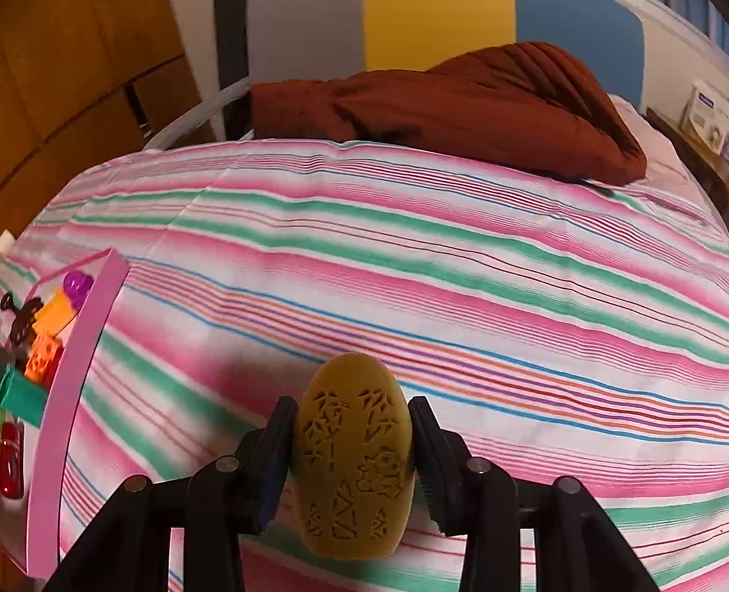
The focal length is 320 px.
The estimated depth of the egg at <354, 455> from the camera is 8.6 centimeters.
The camera is separated from the surface at <368, 359> by 11.1 centimeters.
Between the surface at <387, 171> and the surface at <215, 395>, the more distant from the lens is the surface at <387, 171>.
Along the camera's viewing axis, the surface at <407, 227> is 24.0 centimeters out.
The estimated distance from the surface at <215, 395> to the surface at <273, 347> is 4.7 centimeters.
Relative to the camera, the surface at <273, 347> sits at a depth of 18.3 centimeters.
